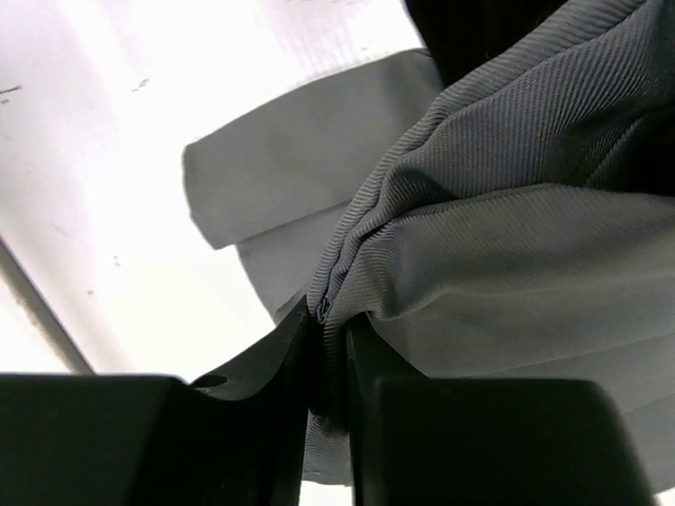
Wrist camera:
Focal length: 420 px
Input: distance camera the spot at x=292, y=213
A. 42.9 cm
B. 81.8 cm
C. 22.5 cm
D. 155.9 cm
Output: C
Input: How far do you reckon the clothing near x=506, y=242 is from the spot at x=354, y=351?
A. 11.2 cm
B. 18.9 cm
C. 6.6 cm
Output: C
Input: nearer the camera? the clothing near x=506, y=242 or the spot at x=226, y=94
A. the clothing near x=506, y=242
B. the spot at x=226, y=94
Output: A
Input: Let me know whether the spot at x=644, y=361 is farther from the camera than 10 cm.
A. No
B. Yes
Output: B
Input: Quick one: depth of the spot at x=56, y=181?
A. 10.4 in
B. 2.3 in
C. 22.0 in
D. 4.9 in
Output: A
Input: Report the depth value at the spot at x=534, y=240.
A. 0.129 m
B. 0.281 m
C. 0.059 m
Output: A
